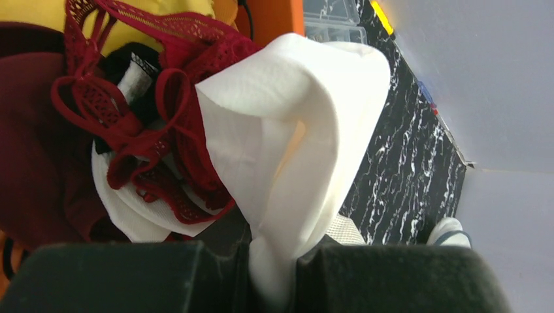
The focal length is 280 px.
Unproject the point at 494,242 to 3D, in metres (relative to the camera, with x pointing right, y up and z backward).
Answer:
(0.625, -0.233, -0.781)

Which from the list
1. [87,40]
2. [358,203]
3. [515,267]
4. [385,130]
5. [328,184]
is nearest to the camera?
[328,184]

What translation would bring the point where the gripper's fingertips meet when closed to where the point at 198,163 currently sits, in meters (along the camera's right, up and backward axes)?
(-0.047, 0.015, -0.043)

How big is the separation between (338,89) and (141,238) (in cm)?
17.8

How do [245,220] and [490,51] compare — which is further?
[490,51]

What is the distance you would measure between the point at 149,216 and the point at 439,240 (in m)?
0.664

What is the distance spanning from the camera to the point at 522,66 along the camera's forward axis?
54.6 cm

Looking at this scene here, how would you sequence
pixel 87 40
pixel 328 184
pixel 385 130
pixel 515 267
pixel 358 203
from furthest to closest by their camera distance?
pixel 515 267 → pixel 385 130 → pixel 358 203 → pixel 87 40 → pixel 328 184

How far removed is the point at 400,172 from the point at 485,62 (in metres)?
0.279

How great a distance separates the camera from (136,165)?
7.14 inches

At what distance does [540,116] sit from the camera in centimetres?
62.8

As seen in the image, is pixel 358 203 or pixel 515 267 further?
pixel 515 267

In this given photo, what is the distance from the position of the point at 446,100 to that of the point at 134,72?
742mm

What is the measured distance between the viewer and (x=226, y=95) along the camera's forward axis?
0.292 feet

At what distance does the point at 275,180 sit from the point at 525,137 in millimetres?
887

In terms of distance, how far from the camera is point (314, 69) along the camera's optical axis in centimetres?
8.1

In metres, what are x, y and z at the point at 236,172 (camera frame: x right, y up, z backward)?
(-0.012, -0.004, -0.093)

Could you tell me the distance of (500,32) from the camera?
20.00 inches

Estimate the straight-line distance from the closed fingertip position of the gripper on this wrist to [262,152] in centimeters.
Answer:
6.5

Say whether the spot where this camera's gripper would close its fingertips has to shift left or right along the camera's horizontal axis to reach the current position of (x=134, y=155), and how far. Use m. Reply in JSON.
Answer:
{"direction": "left", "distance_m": 0.082}

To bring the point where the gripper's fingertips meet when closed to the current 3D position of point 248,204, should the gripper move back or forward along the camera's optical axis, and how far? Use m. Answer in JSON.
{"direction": "back", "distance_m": 0.058}

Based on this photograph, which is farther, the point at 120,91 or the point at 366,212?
the point at 366,212

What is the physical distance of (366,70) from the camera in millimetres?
92

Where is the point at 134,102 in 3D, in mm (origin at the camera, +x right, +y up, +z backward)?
(-90, 37, -184)

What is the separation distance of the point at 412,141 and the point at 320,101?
2.120ft

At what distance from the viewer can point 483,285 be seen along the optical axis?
0.102ft

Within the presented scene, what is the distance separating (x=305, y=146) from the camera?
8.3cm
